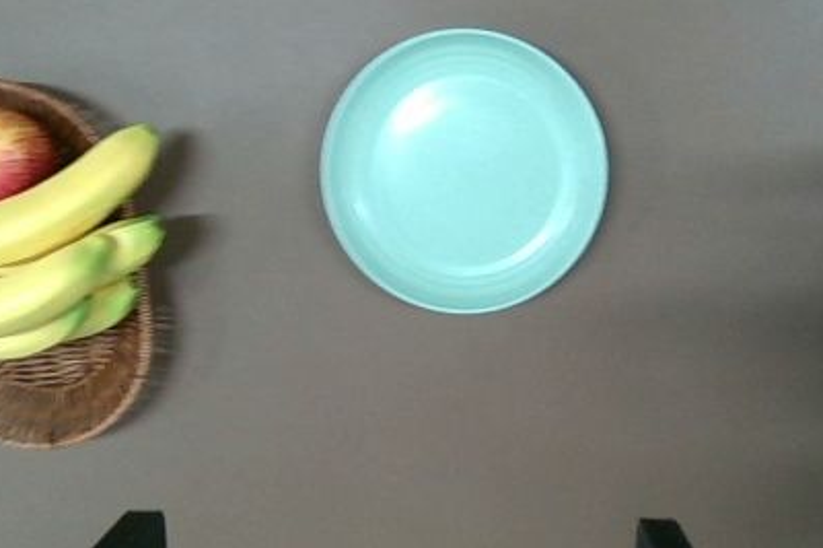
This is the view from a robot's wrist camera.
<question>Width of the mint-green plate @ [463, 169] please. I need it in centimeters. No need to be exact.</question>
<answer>20 cm</answer>
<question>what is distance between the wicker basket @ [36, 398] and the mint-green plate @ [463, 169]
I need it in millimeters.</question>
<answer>385 mm</answer>
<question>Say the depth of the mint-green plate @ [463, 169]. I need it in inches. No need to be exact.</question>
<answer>23 in</answer>
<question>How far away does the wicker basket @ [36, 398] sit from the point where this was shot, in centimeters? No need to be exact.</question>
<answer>63 cm</answer>
